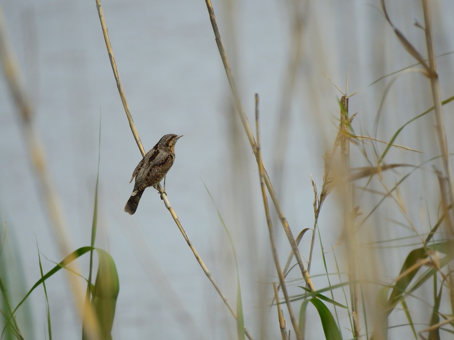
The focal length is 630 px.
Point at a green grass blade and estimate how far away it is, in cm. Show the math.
Position in the image: (55, 270)
Opposite edges: (11, 313), (90, 246)
Apparent span = sqrt((90 - 11)^2 + (313 - 246)^2) = 104 px
Real span ≈ 19.0 cm
Depth = focal length * real span / apparent span = 630 * 19.0 / 104 = 115.1 cm
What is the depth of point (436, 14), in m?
1.12
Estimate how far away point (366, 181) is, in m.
1.15
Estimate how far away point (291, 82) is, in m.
1.07
